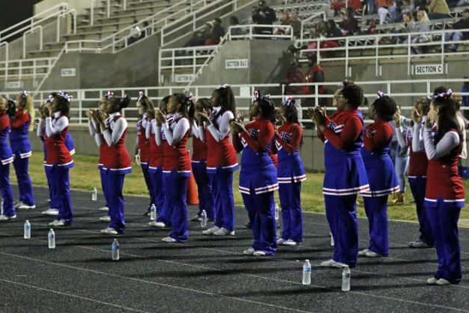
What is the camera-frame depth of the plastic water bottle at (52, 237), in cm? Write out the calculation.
Edge pixels: (51, 228), (51, 249)
Physical size across the line of sight ≈ 25.2 cm
Apparent size = 249 − 228 = 21 px
Focal length ≈ 1100 px
Depth = focal length × physical size ÷ apparent size = 1100 × 25.2 ÷ 21 = 1320.0 cm
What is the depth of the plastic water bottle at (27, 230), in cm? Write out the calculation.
Edge pixels: (27, 220), (27, 239)
Physical size across the line of sight ≈ 25.2 cm
Apparent size = 239 − 220 = 19 px
Depth = focal length × physical size ÷ apparent size = 1100 × 25.2 ÷ 19 = 1458.9 cm
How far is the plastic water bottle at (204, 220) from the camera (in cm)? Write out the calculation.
Edge pixels: (205, 210), (202, 228)
Physical size across the line of sight ≈ 26.0 cm
Apparent size = √((205 − 202)² + (228 − 210)²) = 18 px
Depth = focal length × physical size ÷ apparent size = 1100 × 26.0 ÷ 18 = 1588.9 cm
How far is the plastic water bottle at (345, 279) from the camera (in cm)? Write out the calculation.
Edge pixels: (346, 266), (345, 291)
Physical size across the line of sight ≈ 23.1 cm
Apparent size = √((346 − 345)² + (291 − 266)²) = 25 px
Depth = focal length × physical size ÷ apparent size = 1100 × 23.1 ÷ 25 = 1016.4 cm
